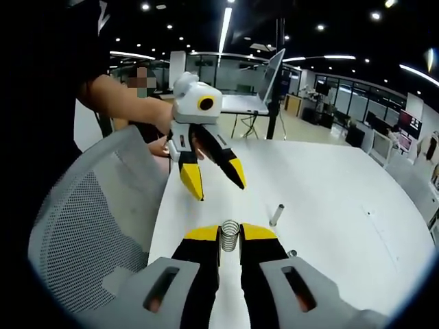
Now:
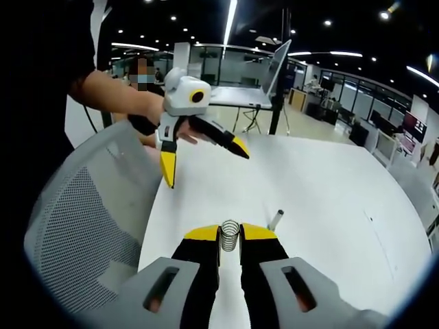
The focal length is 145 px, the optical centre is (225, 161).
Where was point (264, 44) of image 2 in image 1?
[259, 51]
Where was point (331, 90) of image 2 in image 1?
[326, 94]
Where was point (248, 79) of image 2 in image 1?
[244, 86]
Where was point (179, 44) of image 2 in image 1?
[175, 53]
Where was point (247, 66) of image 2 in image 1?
[243, 74]
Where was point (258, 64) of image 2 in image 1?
[254, 71]
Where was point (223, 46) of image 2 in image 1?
[219, 54]
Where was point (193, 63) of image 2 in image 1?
[189, 72]
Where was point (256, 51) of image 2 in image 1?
[251, 58]
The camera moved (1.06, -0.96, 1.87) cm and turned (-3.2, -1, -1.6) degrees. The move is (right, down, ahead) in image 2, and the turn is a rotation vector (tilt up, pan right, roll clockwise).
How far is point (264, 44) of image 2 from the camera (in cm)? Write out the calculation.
Match in image 1: (259, 51)
Lens distortion: too large to triangulate
Estimated depth ≈ 399.3 cm
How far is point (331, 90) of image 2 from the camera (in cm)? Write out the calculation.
Match in image 1: (326, 94)
Lens distortion: too large to triangulate
Estimated depth ≈ 335.3 cm
